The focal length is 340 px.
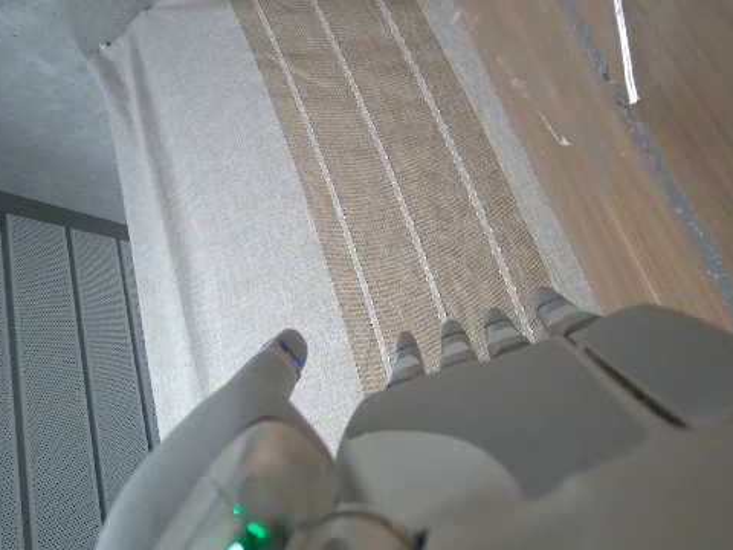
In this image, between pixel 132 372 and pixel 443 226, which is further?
pixel 132 372

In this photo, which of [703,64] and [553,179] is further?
[553,179]

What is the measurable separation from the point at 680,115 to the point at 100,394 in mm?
1532

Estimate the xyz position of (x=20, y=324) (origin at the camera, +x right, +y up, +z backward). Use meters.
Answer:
(-1.043, -0.141, -1.067)

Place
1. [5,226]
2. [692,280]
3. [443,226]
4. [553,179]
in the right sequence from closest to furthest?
[692,280], [553,179], [443,226], [5,226]

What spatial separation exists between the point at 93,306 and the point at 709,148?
63.35 inches

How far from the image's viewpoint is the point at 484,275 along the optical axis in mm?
484

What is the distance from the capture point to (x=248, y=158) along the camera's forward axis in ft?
2.199

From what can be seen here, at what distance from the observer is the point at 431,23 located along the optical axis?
22.88 inches

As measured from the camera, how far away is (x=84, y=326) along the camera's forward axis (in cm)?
121.4

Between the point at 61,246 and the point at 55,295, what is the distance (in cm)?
17.9

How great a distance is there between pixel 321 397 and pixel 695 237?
0.481 metres

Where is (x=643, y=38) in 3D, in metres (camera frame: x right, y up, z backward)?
(0.166, 0.129, -0.201)

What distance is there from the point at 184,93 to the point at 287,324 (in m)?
0.533

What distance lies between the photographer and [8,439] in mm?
941

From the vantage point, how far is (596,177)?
31.8 cm

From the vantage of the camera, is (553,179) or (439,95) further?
(439,95)

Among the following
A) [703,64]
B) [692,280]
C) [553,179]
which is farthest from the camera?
[553,179]

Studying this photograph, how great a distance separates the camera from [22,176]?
1171 millimetres

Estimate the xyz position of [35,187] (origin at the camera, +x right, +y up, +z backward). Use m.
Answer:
(-1.121, 0.271, -1.218)

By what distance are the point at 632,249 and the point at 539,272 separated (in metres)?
0.162

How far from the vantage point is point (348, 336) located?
0.541 meters

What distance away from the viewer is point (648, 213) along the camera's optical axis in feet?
0.841
